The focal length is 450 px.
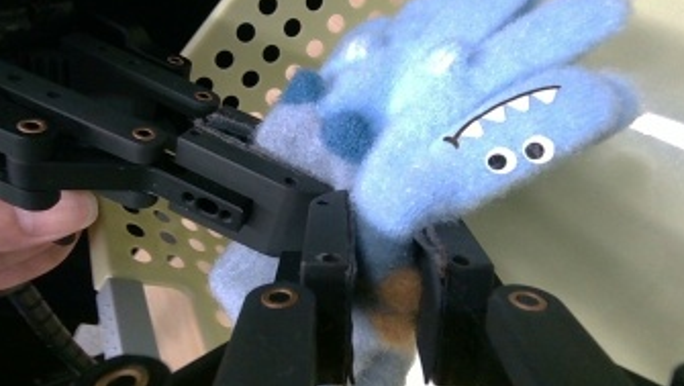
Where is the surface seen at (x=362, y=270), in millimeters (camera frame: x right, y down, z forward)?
(4, 15, 89)

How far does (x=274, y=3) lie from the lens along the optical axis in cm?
19.6

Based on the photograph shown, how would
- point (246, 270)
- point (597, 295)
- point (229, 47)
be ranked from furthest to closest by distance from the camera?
point (229, 47) > point (597, 295) > point (246, 270)

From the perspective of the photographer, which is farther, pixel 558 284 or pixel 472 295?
pixel 558 284

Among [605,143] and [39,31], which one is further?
[605,143]

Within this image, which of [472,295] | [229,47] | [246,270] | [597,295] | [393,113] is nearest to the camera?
[472,295]

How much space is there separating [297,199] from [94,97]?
0.262ft

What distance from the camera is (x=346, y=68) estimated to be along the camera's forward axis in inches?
4.35

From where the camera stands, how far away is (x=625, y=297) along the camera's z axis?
0.14 meters

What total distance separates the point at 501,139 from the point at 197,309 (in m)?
0.15

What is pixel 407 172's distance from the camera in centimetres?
8.8

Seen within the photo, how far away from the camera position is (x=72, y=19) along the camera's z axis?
13.8cm

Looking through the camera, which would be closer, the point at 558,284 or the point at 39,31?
the point at 39,31

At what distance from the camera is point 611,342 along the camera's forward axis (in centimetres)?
13.6

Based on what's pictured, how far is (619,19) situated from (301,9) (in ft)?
0.47

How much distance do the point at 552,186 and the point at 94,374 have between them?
15.5 cm

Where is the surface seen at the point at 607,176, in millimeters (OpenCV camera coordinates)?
(91, -6, 153)

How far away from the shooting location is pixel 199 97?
0.14 metres

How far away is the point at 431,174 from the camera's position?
85 millimetres

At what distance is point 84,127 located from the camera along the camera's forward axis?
0.10 metres

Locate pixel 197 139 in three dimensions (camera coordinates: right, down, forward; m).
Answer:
(-0.036, -0.013, 0.109)

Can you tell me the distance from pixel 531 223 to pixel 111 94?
150mm
